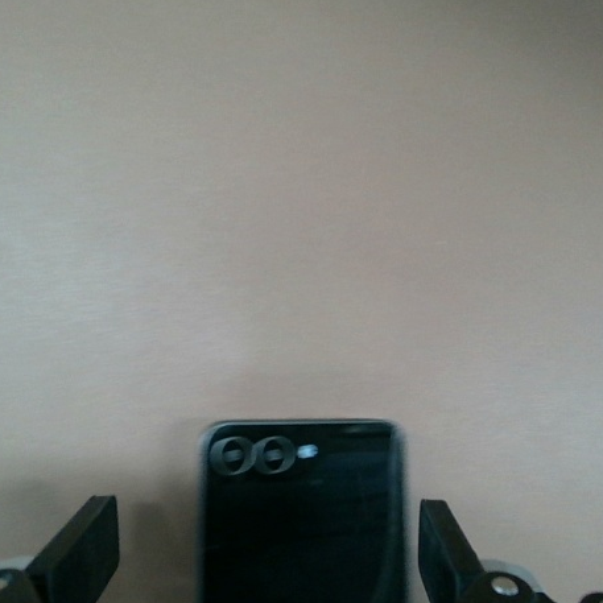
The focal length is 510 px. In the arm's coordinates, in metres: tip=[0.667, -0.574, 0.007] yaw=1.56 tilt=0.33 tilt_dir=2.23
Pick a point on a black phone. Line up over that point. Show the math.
Black phone: at (302, 548)
Spot straight below the gripper: (270, 510)
Offset right in the picture ≈ 0.010 m
Offset up in the picture ≈ -0.012 m
Picture right, in the arm's axes = (cos(yaw), sin(yaw)) = (cos(1.56), sin(1.56)) = (0.011, 1.000)
Picture up, in the arm's axes = (-sin(yaw), cos(yaw)) = (-1.000, 0.011)
Move = offset right · picture right + offset up · picture up = 0.010 · (0.011, 1.000) + (-0.012) · (-1.000, 0.011) = (0.012, 0.010) m
Target = tip + move = (0.667, -0.574) + (0.012, 0.010) = (0.679, -0.564) m
Length of the move = √(0.012² + 0.010²) = 0.016 m
Lined up before moving (within 0.02 m)? 0.016 < 0.02, so yes
